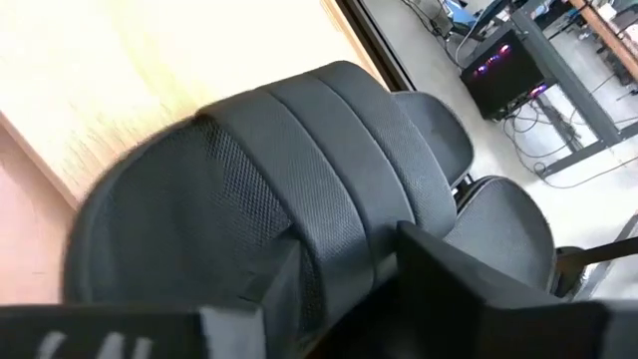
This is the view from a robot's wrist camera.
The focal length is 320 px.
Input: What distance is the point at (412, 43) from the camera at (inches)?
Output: About 100.4 inches.
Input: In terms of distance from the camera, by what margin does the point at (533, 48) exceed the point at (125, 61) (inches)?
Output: About 85.7 inches.
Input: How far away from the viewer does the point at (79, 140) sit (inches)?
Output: About 5.2 inches.
